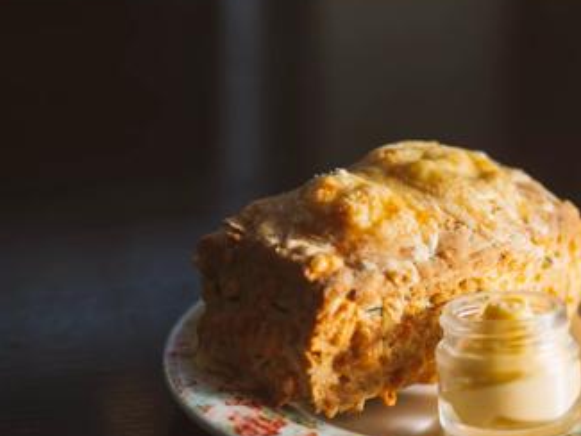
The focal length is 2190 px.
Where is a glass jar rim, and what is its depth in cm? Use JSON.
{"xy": [476, 302], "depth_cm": 69.1}
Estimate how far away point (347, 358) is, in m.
0.69
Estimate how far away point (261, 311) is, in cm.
69.2
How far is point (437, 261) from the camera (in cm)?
70.2
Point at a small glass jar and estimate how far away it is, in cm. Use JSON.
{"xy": [506, 368], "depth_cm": 67.8}
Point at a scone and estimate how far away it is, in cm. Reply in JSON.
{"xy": [374, 270], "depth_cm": 68.7}
